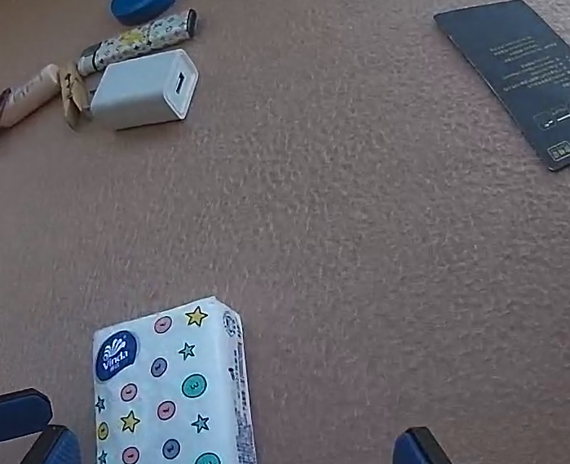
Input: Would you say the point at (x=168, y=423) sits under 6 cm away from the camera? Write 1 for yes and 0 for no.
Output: 0
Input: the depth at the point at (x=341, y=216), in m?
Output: 0.193 m.
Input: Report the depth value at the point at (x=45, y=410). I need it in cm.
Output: 17.4 cm.
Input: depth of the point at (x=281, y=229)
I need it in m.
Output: 0.199 m.
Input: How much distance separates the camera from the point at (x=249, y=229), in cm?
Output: 20.4 cm.
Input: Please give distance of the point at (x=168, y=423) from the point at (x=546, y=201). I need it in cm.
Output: 15.4 cm.
